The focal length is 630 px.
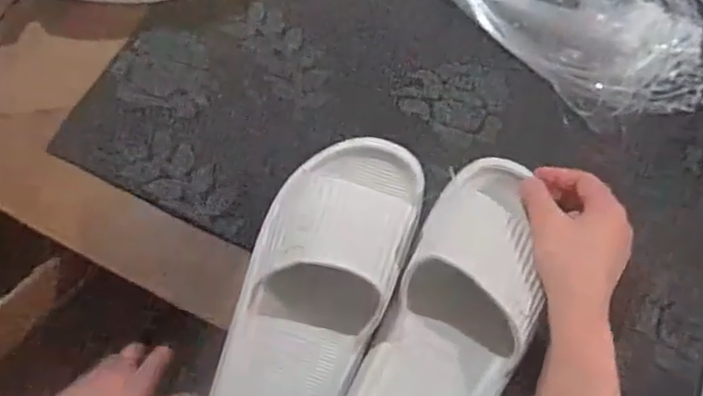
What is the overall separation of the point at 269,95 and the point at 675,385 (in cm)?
41.2

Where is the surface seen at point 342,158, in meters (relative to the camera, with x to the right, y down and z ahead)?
(-0.009, -0.033, 0.527)

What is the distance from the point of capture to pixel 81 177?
0.579 metres

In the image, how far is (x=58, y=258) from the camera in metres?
0.541

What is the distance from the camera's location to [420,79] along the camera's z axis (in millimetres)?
598

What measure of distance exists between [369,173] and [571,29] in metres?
0.274

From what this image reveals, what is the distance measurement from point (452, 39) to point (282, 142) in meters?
0.199

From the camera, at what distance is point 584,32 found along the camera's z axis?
63.3 centimetres

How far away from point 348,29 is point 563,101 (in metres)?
0.213

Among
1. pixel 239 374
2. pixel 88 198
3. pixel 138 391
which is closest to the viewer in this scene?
pixel 239 374

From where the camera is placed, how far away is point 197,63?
57.5 cm

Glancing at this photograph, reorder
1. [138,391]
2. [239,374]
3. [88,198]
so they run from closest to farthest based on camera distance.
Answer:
1. [239,374]
2. [138,391]
3. [88,198]

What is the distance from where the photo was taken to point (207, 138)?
545 millimetres

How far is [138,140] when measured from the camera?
53.3 centimetres

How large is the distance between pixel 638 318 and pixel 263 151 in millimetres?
343

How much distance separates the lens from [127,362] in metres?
0.517

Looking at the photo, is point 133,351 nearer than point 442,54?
Yes

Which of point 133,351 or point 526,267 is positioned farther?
point 133,351

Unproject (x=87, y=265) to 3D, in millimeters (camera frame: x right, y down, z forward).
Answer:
(-245, 63, 568)

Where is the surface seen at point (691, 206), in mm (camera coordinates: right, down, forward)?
(298, 8, 576)

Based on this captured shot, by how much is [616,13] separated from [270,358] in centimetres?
47.4

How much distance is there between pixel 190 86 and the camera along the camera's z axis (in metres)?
0.566

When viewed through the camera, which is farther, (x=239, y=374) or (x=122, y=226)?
(x=122, y=226)
